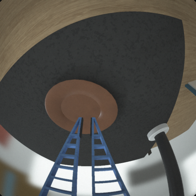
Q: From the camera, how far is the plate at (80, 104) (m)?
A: Around 0.160 meters
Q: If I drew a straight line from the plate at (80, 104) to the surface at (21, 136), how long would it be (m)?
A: Around 0.449 meters
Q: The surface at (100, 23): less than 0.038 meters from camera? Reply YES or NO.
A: NO
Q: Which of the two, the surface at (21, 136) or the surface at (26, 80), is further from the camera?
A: The surface at (21, 136)
